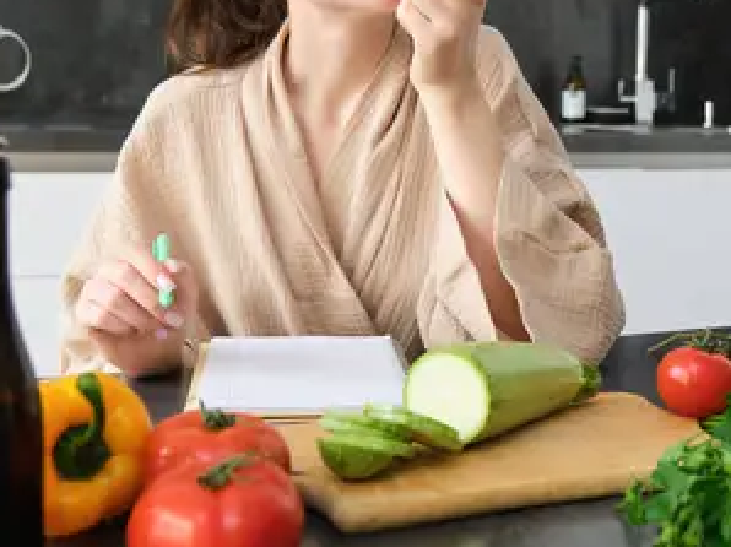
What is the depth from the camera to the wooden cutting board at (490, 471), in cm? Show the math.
Edge pixels: (292, 466), (701, 429)
Physical size parallel to the image plane ~ 26.4 cm
Apparent size = sqrt((701 - 292)**2 + (466 - 429)**2) = 411 px
Focal length ~ 1360 px
Distance = focal length * physical size / apparent size = 1360 * 26.4 / 411 = 87.4 cm
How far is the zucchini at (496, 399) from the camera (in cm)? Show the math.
Edge pixels: (405, 408), (584, 364)
Physical size parallel to the image plane ~ 12.9 cm
Apparent size = sqrt((584 - 405)**2 + (408 - 364)**2) = 184 px
Distance = focal length * physical size / apparent size = 1360 * 12.9 / 184 = 95.3 cm
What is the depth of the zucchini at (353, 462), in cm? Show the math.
Edge pixels: (318, 452), (400, 460)
Physical size parallel to the image plane ~ 5.0 cm
Apparent size = sqrt((400 - 318)**2 + (460 - 452)**2) = 82 px
Distance = focal length * physical size / apparent size = 1360 * 5.0 / 82 = 82.9 cm
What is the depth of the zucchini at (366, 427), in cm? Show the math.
Edge pixels: (320, 418), (409, 433)
Physical size parallel to the image plane ~ 5.7 cm
Apparent size = sqrt((409 - 320)**2 + (433 - 418)**2) = 90 px
Distance = focal length * physical size / apparent size = 1360 * 5.7 / 90 = 86.1 cm
